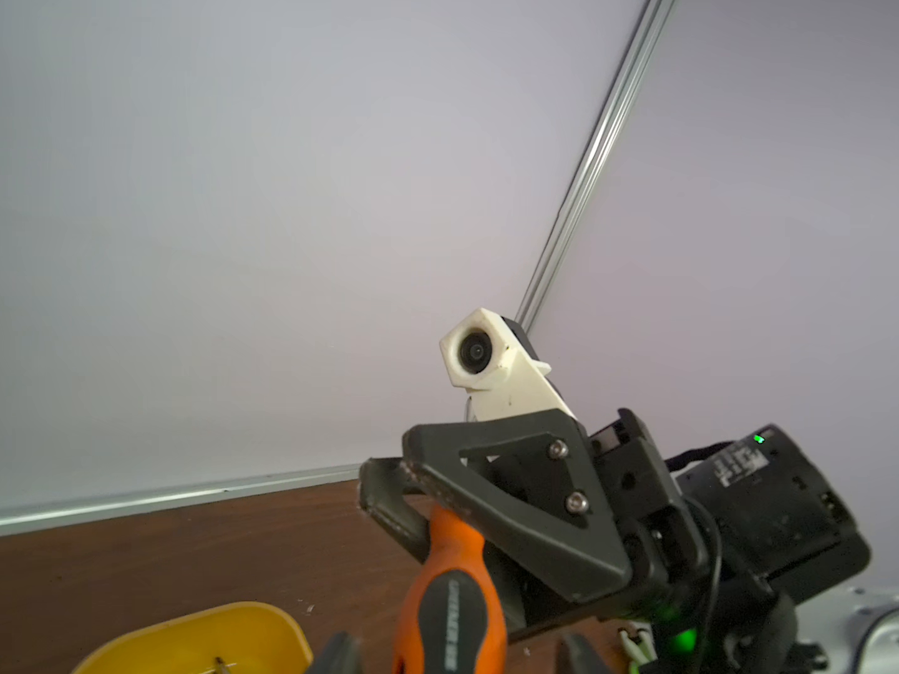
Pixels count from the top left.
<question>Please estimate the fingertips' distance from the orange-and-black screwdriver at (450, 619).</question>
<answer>The orange-and-black screwdriver at (450, 619) is 0.014 meters away.</answer>
